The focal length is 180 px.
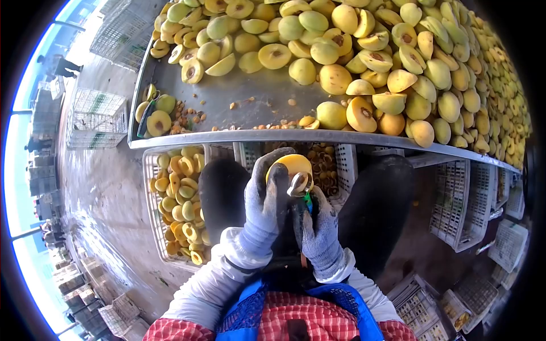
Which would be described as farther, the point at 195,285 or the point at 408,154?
the point at 408,154

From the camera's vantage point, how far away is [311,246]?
226 millimetres

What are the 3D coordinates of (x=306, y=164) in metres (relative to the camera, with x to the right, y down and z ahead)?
(0.044, -0.015, 0.218)

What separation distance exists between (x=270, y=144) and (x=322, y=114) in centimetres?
44.5

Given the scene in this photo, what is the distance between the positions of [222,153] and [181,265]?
0.519m

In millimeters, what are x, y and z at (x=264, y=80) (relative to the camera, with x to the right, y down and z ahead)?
(-15, -221, 361)

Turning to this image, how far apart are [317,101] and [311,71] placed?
6.9 cm

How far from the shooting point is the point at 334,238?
0.758 feet

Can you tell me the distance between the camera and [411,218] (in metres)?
0.617

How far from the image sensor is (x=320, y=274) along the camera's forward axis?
24.3cm

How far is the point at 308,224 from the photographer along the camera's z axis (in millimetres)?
217

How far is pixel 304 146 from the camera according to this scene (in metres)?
0.716

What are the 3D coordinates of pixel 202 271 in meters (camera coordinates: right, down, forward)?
(-0.123, 0.171, 0.264)

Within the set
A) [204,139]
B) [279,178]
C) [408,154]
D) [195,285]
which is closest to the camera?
[279,178]

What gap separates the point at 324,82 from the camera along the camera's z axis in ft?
1.048

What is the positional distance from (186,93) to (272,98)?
0.248 metres

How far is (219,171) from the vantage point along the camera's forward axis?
444mm

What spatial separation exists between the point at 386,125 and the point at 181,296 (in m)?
0.515

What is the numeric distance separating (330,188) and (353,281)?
0.492 metres

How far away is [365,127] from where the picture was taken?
28.7 centimetres

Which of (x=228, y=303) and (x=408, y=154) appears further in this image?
(x=408, y=154)

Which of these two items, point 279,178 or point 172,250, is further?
point 172,250

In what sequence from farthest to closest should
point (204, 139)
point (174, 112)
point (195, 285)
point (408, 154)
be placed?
point (408, 154), point (174, 112), point (204, 139), point (195, 285)
